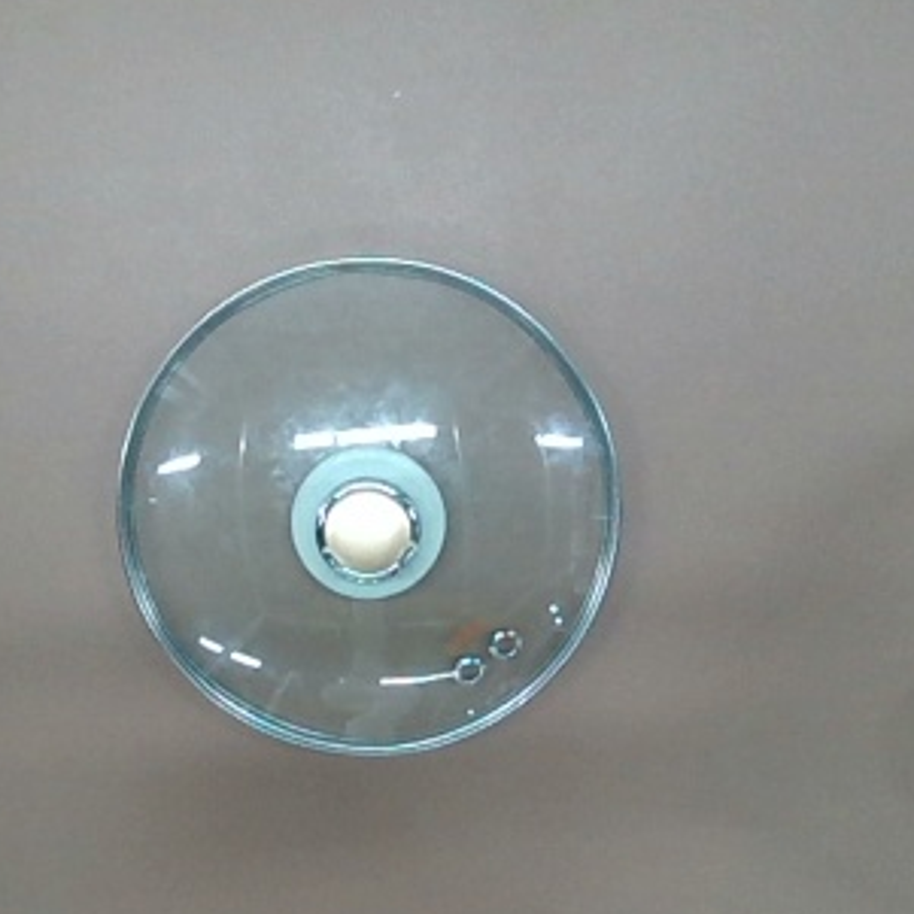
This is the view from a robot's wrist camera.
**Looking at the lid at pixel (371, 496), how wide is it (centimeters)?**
roughly 23.9cm

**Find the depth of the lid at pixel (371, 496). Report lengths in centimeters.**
roughly 53.4cm

